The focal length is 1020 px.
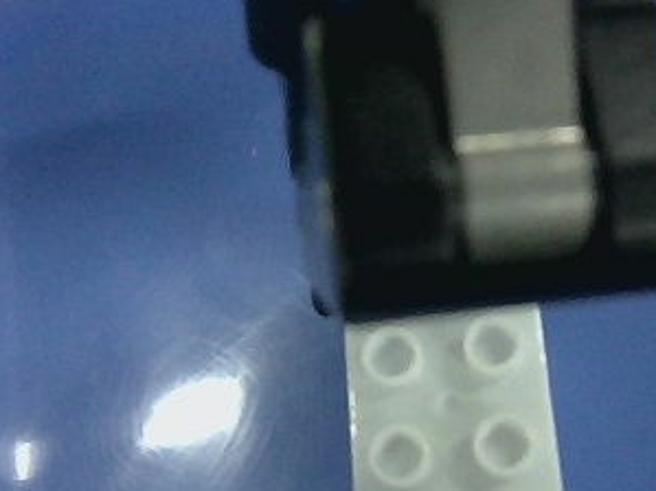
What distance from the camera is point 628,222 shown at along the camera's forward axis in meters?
0.067

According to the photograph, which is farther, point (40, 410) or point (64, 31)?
point (64, 31)

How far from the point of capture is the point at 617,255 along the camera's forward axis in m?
0.068

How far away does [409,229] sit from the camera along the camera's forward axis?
65 mm

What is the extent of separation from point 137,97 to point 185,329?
0.053 m

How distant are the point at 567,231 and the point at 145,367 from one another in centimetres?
13.6

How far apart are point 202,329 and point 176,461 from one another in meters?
0.025

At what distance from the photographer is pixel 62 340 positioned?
7.76 inches

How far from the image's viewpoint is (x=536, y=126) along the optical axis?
6.7cm

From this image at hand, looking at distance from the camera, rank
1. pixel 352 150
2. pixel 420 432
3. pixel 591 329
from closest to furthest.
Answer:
pixel 352 150 → pixel 420 432 → pixel 591 329

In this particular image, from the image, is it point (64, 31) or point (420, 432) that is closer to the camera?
point (420, 432)

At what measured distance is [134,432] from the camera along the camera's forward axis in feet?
0.612

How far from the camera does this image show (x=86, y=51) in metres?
0.223

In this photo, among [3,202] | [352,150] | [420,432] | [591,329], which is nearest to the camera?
[352,150]

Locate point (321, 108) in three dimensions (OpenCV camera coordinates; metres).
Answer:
(0.000, -0.009, 0.069)

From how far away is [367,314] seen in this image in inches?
2.67

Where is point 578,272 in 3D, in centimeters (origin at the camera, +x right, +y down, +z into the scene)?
(1.7, 0.2, 6.9)

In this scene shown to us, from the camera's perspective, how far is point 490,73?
0.068m

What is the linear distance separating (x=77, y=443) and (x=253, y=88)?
7.8 centimetres

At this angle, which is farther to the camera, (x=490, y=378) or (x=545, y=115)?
(x=490, y=378)

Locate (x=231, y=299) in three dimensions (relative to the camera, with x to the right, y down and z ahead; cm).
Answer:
(-1.8, 1.0, 19.3)

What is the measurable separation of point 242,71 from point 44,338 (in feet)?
0.218

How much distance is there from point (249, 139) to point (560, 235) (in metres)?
0.145
